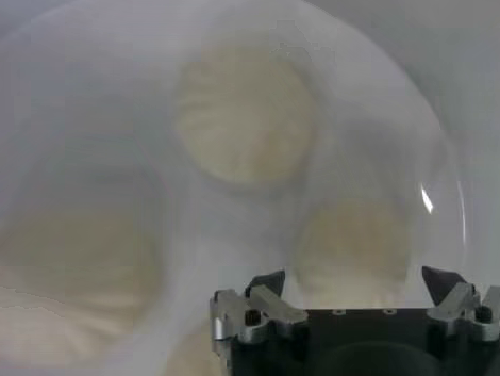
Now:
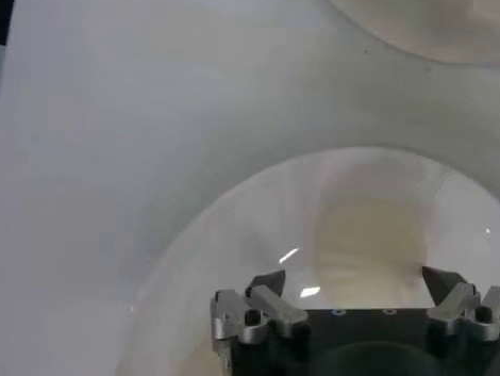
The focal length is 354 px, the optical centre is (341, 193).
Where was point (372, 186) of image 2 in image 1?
[246, 40]
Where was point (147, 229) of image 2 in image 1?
out of view
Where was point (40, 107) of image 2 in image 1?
out of view
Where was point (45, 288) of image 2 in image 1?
out of view
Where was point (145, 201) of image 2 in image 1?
out of view
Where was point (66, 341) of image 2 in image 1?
out of view
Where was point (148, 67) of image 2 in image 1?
out of view
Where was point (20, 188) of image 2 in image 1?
out of view
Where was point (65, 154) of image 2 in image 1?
out of view
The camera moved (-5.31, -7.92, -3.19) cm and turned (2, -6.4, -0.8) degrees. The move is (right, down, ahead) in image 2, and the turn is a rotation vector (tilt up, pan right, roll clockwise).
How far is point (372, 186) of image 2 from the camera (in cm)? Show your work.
Match in image 1: (246, 40)
Lens distortion: small
With the camera's turn undone = (246, 40) rotated by (-2, 6.4, 0.8) degrees = (290, 57)
Parallax in y = 57 - 186 = -129 px
Pixels from centre = 57 - 193 = -136 px
Depth = (focal length × move down - pixels from centre × move ahead) / parallax = (354 × (-7.92) - (-136) × (-3.19)) / (-129) = (-2803.68 - 433.84) / (-129) = -3237.52 / (-129) = 25.1 cm
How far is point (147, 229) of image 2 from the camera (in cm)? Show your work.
Match in image 1: out of view, so can't triangulate
Depth ≈ 22.5 cm
